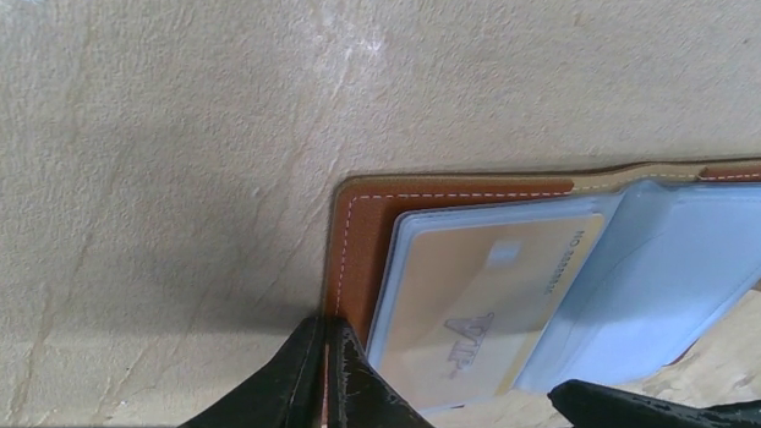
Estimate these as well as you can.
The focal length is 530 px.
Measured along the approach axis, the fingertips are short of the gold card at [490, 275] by 7 millimetres.
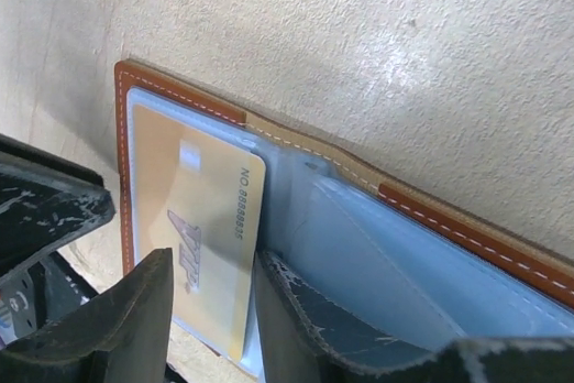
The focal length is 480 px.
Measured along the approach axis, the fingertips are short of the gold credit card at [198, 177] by 19 millimetres.
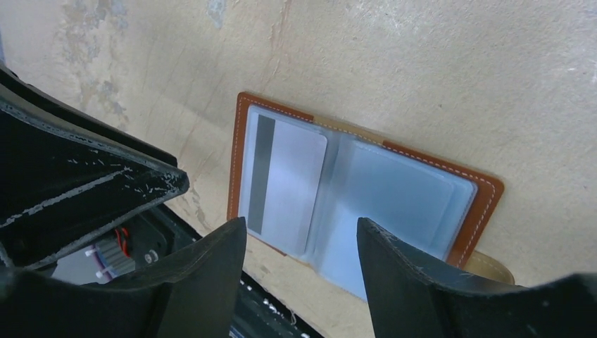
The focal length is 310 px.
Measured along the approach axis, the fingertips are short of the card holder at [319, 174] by 40 millimetres.
